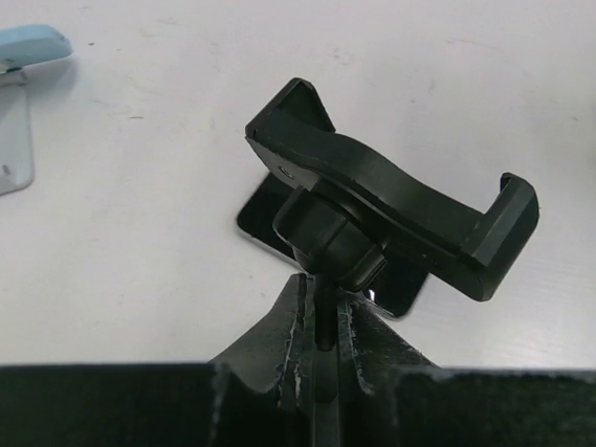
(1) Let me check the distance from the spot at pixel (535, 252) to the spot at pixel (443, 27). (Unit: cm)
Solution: 24.6 cm
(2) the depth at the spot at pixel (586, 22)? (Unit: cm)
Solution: 43.4 cm
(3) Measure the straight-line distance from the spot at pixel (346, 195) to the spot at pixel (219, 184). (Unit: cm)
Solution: 26.6 cm
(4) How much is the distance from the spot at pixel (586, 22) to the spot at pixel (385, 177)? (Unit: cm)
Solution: 46.2 cm
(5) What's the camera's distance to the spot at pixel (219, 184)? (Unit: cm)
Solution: 37.1 cm
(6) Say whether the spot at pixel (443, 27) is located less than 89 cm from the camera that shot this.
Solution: yes
